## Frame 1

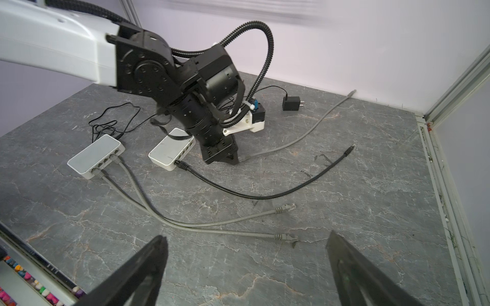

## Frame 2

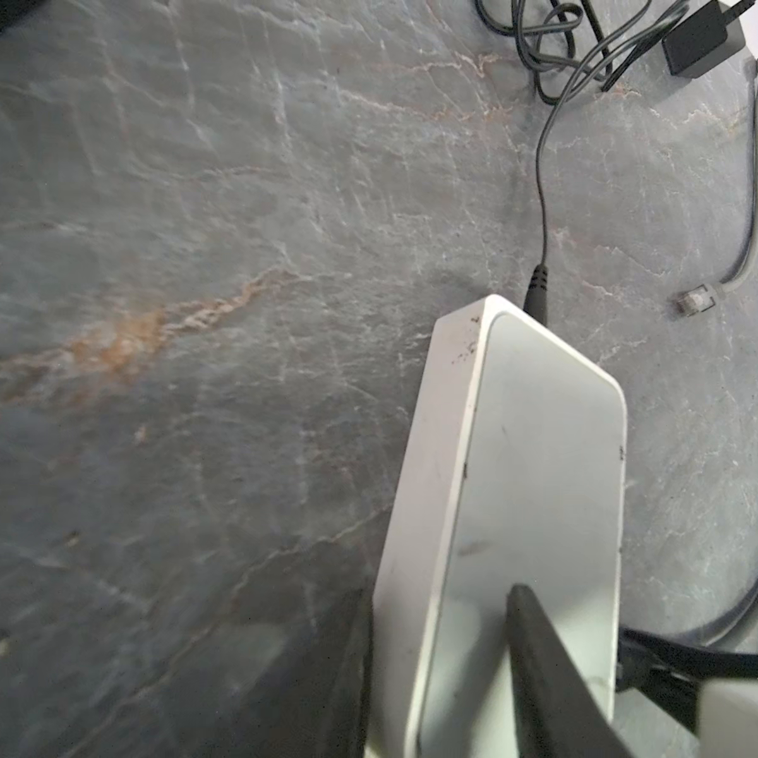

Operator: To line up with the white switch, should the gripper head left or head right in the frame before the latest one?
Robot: left
